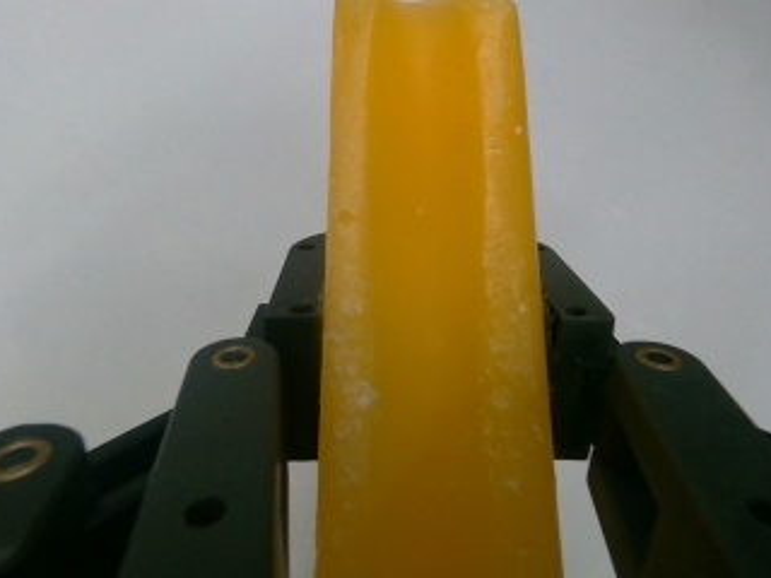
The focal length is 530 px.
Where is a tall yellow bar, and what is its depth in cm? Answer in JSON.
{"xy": [437, 490], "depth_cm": 6.9}
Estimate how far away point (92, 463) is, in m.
0.07
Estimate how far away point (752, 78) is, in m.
0.27
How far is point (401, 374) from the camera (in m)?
0.07
